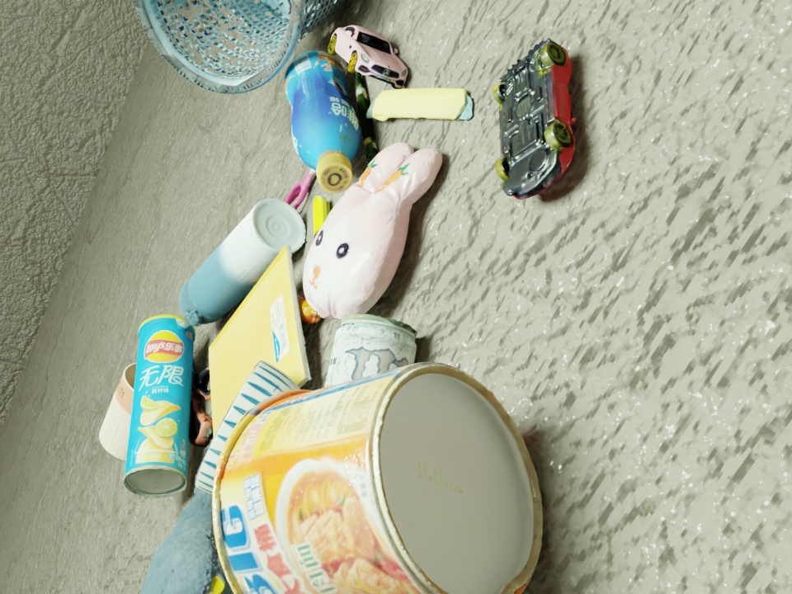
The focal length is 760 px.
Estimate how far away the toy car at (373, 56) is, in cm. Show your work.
Opposite edges: (330, 38), (408, 69)
Actual span across the line of sight ≈ 8.0 cm
Span in pixels = sqrt((408 - 330)^2 + (69 - 38)^2) = 84 px
Depth = focal length * actual span / span in pixels = 760 * 8.0 / 84 = 72.4 cm
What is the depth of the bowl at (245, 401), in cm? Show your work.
Opposite edges: (288, 377), (194, 487)
Actual span across the line of sight ≈ 11.9 cm
Span in pixels = sqrt((288 - 194)^2 + (487 - 377)^2) = 145 px
Depth = focal length * actual span / span in pixels = 760 * 11.9 / 145 = 62.4 cm
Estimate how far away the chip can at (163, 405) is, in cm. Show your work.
Opposite edges: (172, 315), (154, 496)
Actual span across the line of sight ≈ 21.2 cm
Span in pixels = sqrt((172 - 154)^2 + (496 - 315)^2) = 182 px
Depth = focal length * actual span / span in pixels = 760 * 21.2 / 182 = 88.5 cm
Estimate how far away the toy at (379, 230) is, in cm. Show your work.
Opposite edges: (404, 142), (325, 317)
Actual span across the line of sight ≈ 15.6 cm
Span in pixels = sqrt((404 - 325)^2 + (317 - 142)^2) = 192 px
Depth = focal length * actual span / span in pixels = 760 * 15.6 / 192 = 61.8 cm
